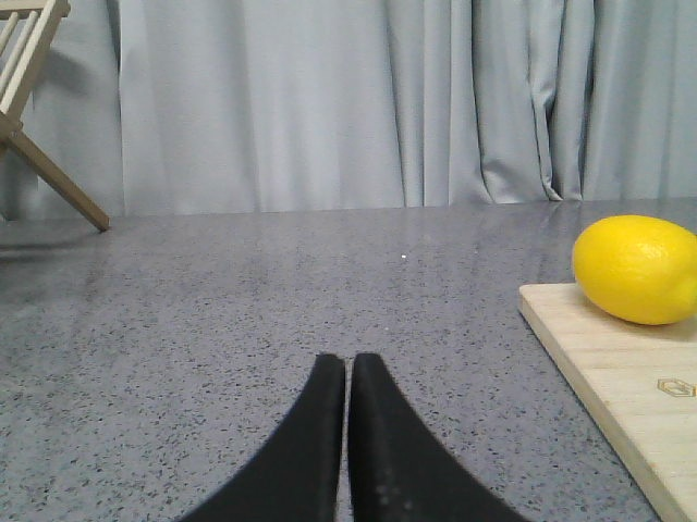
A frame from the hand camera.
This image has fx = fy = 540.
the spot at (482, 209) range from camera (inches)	27.1
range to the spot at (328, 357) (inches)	4.3
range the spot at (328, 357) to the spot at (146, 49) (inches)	25.5
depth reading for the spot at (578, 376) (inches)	11.3
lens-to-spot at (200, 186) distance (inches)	28.0
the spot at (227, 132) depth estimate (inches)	27.2
